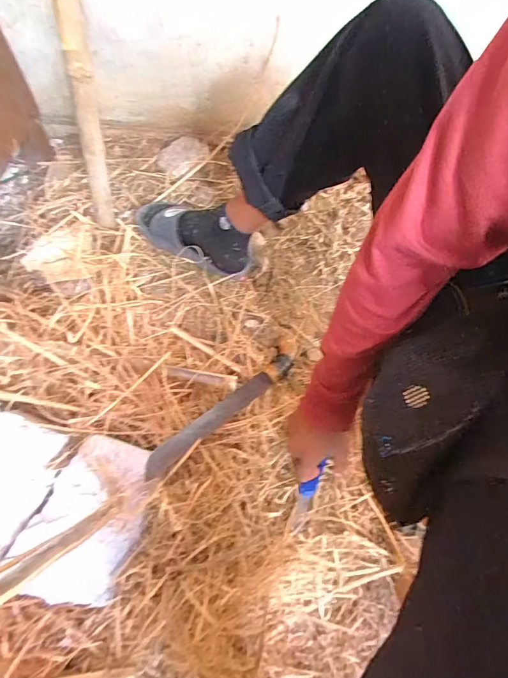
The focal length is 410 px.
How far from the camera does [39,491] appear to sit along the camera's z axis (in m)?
0.57

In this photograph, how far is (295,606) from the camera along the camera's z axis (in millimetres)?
574

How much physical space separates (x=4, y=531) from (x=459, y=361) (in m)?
0.60

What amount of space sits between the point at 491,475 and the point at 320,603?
1.199ft

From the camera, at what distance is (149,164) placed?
88.8 centimetres

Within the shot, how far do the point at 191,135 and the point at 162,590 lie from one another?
2.851ft

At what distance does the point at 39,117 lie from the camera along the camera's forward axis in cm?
86.0

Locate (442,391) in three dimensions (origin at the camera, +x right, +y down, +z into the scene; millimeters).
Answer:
(171, 46, 375)

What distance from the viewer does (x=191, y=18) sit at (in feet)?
2.10

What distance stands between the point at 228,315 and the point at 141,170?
1.366 ft

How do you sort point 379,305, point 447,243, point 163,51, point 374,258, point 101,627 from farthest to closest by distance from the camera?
point 163,51
point 101,627
point 379,305
point 374,258
point 447,243

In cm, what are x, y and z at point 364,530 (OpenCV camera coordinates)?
(15.8, 27.0, 60.6)

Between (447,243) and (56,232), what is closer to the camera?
(447,243)

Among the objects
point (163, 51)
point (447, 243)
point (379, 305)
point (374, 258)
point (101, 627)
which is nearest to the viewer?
point (447, 243)

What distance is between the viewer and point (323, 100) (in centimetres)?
47.3

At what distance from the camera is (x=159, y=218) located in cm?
76.9

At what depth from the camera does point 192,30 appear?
66.5 cm

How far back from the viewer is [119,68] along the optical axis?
2.549 ft

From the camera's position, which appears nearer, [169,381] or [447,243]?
[447,243]

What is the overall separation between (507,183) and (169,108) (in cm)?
80.5

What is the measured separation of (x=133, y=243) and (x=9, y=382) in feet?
1.06

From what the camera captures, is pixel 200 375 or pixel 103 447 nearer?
pixel 103 447

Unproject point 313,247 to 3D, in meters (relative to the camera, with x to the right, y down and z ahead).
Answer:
(0.114, -0.180, 0.777)
